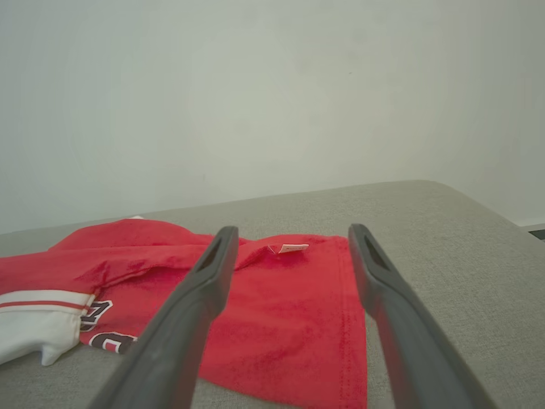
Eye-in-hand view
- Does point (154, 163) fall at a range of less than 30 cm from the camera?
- no
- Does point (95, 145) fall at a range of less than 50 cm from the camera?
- no
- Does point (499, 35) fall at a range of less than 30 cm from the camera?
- no
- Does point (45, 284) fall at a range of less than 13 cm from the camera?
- no
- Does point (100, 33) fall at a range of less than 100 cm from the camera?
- yes
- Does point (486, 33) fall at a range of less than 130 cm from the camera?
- yes
